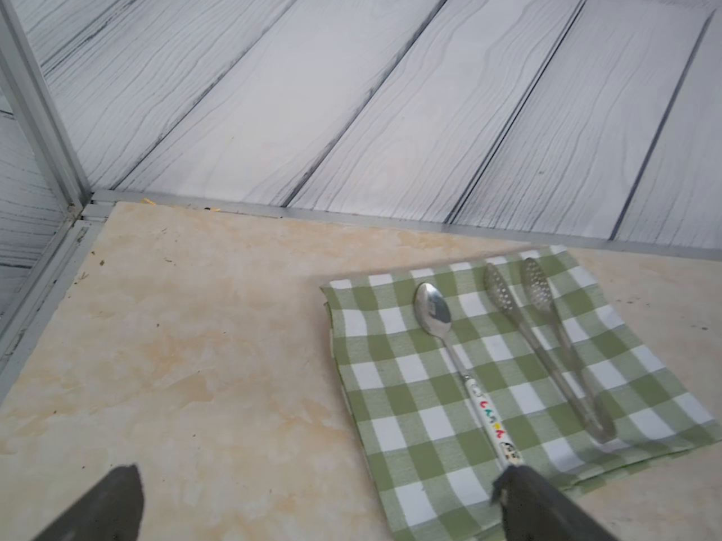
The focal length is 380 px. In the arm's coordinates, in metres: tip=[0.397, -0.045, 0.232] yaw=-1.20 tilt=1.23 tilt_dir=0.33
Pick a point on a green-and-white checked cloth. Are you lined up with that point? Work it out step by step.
Green-and-white checked cloth: at (517, 401)
Spot straight below the gripper: below the picture
Error right in the picture ≈ 0.206 m
Error up in the picture ≈ 0.117 m
Picture right, in the arm's axes = (cos(yaw), sin(yaw)) = (cos(-1.20), sin(-1.20)) = (0.362, -0.932)
Picture up, in the arm's axes = (-sin(yaw), cos(yaw)) = (0.932, 0.362)
Move = error right · picture right + error up · picture up = 0.206 · (0.362, -0.932) + 0.117 · (0.932, 0.362) = (0.184, -0.150) m
Target = tip + move = (0.397, -0.045) + (0.184, -0.150) = (0.581, -0.195) m
Length of the move = √(0.184² + (-0.150)²) = 0.237 m
Lined up (within 0.02 m)? 0.237 ≥ 0.02, so no
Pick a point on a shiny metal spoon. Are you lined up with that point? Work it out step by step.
Shiny metal spoon: at (435, 309)
Spot straight below the gripper: below the picture
Error right in the picture ≈ 0.146 m
Error up in the picture ≈ 0.200 m
Picture right, in the arm's axes = (cos(yaw), sin(yaw)) = (cos(-1.20), sin(-1.20)) = (0.362, -0.932)
Picture up, in the arm's axes = (-sin(yaw), cos(yaw)) = (0.932, 0.362)
Move = error right · picture right + error up · picture up = 0.146 · (0.362, -0.932) + 0.200 · (0.932, 0.362) = (0.239, -0.064) m
Target = tip + move = (0.397, -0.045) + (0.239, -0.064) = (0.636, -0.109) m
Length of the move = √(0.239² + (-0.064)²) = 0.247 m
Lined up (within 0.02 m)? 0.247 ≥ 0.02, so no
